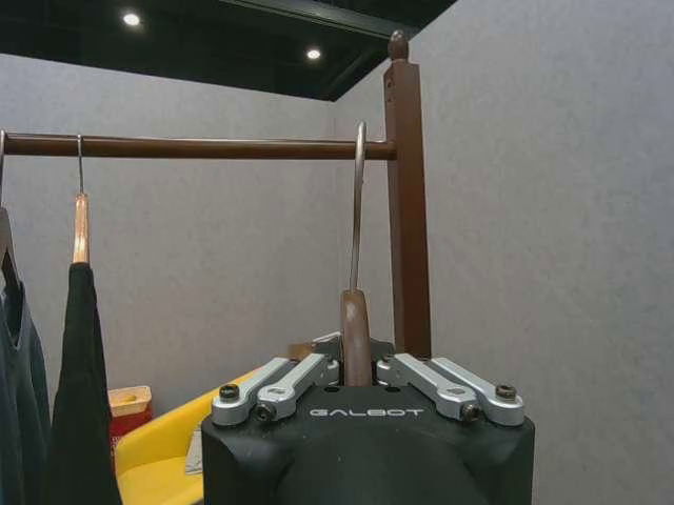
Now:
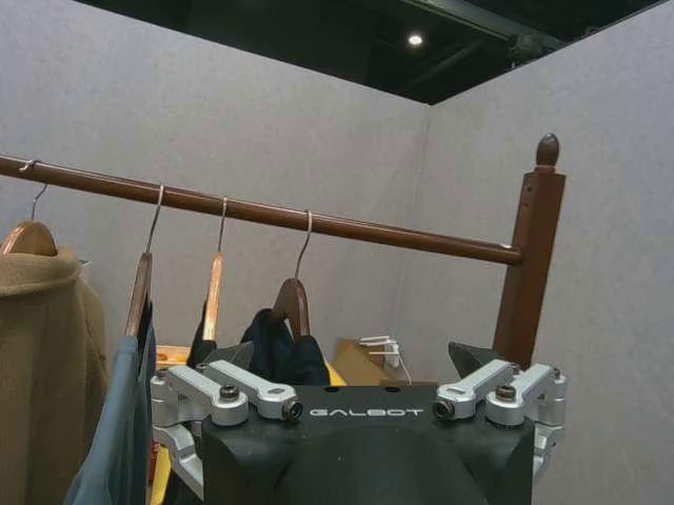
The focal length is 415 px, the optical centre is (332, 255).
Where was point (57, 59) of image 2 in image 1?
out of view
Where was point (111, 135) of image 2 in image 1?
out of view
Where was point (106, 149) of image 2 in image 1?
out of view
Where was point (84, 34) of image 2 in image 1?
out of view
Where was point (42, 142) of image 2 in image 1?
out of view
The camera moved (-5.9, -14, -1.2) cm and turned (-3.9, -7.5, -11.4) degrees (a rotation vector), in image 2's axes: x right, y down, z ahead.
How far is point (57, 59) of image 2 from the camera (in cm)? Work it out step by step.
Same point in image 1: out of view, so can't triangulate
Depth ≈ 107.1 cm
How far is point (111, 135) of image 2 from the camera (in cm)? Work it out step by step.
Same point in image 1: out of view, so can't triangulate
Depth ≈ 112.1 cm
